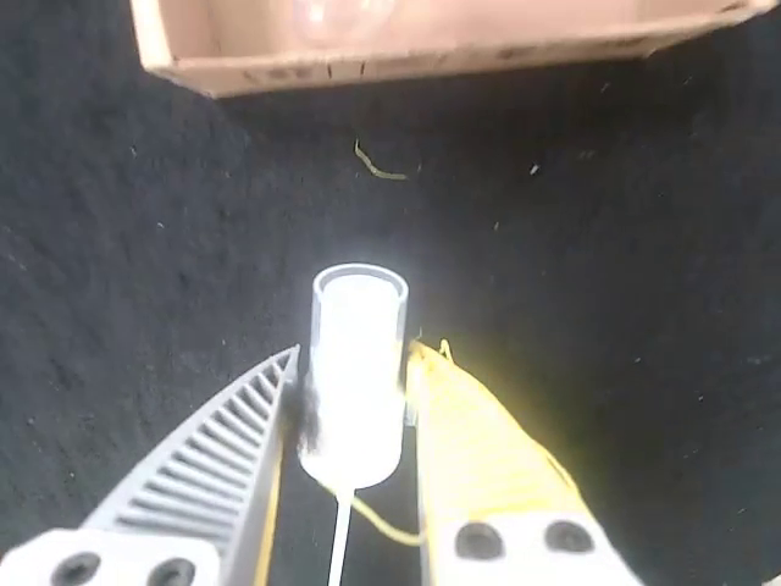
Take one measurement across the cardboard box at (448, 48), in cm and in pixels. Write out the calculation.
Actual size ~ 16.4 cm
Endpoints: (138, 48), (658, 48)
Size in pixels = 658 - 138 = 520 px
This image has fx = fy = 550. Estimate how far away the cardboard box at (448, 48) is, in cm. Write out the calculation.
Depth = focal length * actual size / size in pixels = 550 * 16.4 / 520 = 17.3 cm
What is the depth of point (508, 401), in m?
0.220
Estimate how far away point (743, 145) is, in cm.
20.5
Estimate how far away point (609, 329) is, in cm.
21.6
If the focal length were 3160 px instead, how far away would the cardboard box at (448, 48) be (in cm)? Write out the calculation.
Depth = focal length * actual size / size in pixels = 3160 * 16.4 / 520 = 99.7 cm
